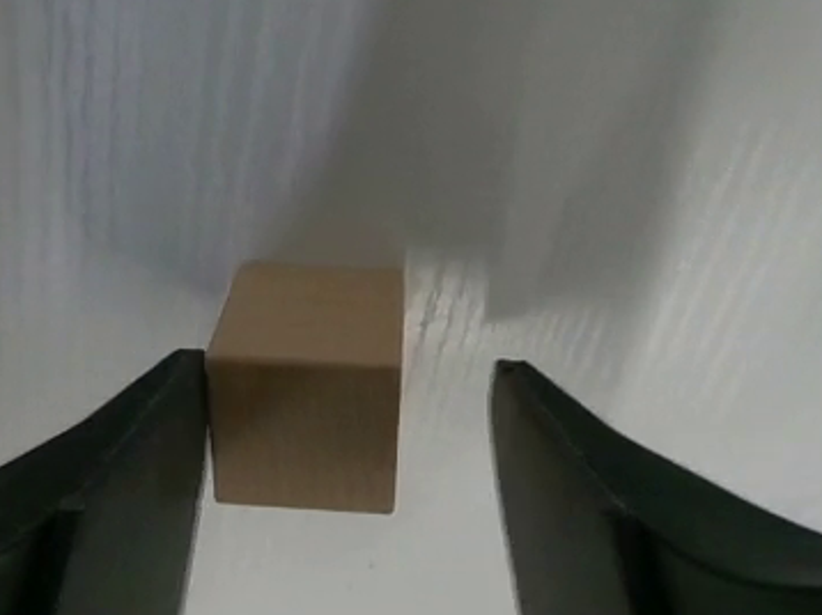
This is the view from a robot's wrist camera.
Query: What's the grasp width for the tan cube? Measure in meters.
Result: 0.028 metres
